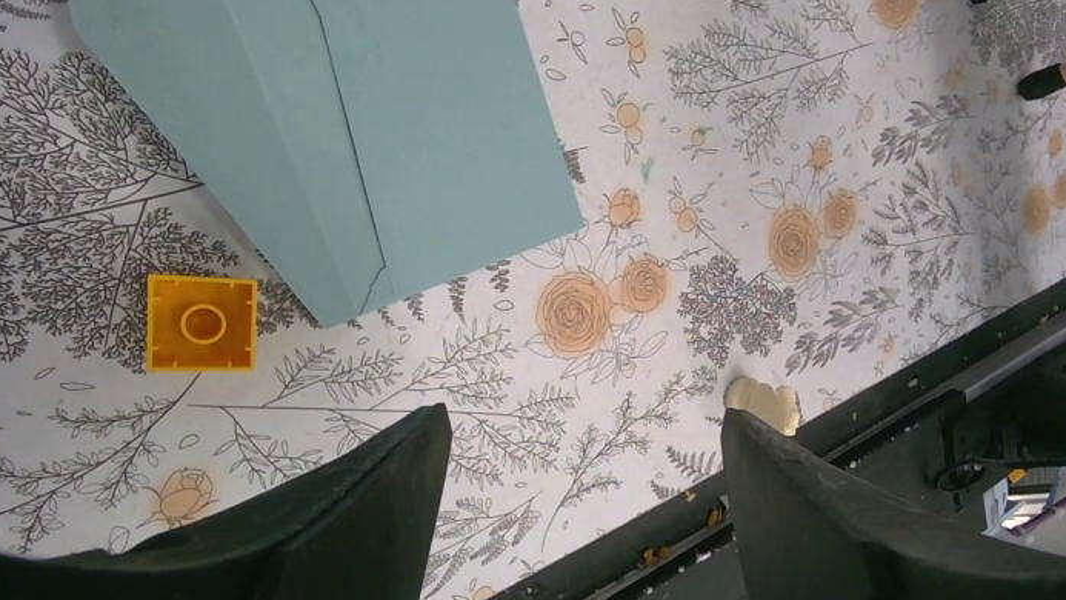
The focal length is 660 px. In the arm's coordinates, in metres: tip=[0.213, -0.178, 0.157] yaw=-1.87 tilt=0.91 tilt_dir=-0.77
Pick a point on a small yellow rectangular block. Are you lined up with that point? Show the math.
Small yellow rectangular block: pixel (202, 308)
Where the gripper would land if it went straight down: (408, 355)
Offset right in the picture ≈ -0.075 m
Offset up in the picture ≈ 0.022 m
Picture right, in the arm's axes = (cos(yaw), sin(yaw)) = (cos(-1.87), sin(-1.87)) = (-0.295, -0.956)
Picture up, in the arm's axes = (-sin(yaw), cos(yaw)) = (0.956, -0.295)
Move = offset right × picture right + offset up × picture up = -0.075 × (-0.295, -0.956) + 0.022 × (0.956, -0.295) = (0.043, 0.065) m
New position = tip + move = (0.213, -0.178) + (0.043, 0.065) = (0.256, -0.113) m
Distance to move = √(0.043² + 0.065²) = 0.078 m
Lined up (within 0.02 m)? 0.078 ≥ 0.02, so no
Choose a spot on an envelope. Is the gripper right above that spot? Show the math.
Envelope: pixel (333, 77)
Where the gripper would land if it went straight down: (408, 355)
Offset right in the picture ≈ -0.027 m
Offset up in the picture ≈ 0.109 m
Picture right, in the arm's axes = (cos(yaw), sin(yaw)) = (cos(-1.87), sin(-1.87)) = (-0.295, -0.956)
Picture up, in the arm's axes = (-sin(yaw), cos(yaw)) = (0.956, -0.295)
Move = offset right × picture right + offset up × picture up = -0.027 × (-0.295, -0.956) + 0.109 × (0.956, -0.295) = (0.112, -0.006) m
New position = tip + move = (0.213, -0.178) + (0.112, -0.006) = (0.325, -0.184) m
Distance to move = √(0.112² + (-0.006)²) = 0.112 m
Lined up (within 0.02 m)? 0.112 ≥ 0.02, so no
